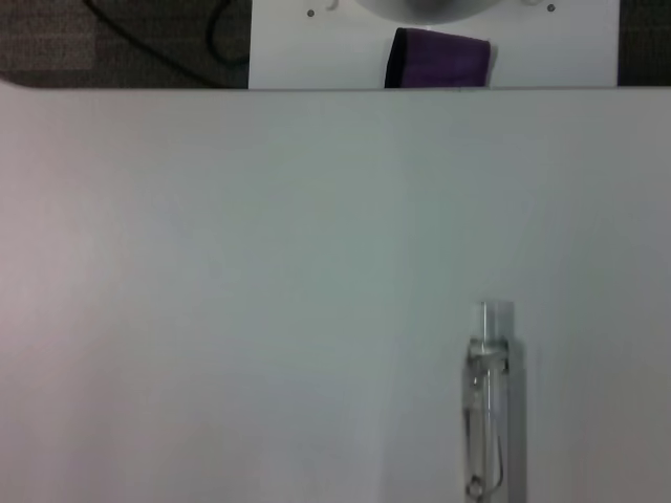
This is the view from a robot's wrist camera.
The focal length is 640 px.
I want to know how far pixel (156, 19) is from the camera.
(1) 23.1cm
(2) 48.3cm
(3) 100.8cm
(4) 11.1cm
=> (3)
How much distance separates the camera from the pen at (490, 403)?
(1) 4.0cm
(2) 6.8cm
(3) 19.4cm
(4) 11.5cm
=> (3)
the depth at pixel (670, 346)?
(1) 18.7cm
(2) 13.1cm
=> (1)
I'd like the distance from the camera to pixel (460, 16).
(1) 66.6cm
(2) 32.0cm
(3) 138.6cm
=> (1)
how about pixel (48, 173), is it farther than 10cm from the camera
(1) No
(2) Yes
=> (2)
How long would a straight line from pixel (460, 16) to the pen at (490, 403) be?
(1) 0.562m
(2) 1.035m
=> (1)
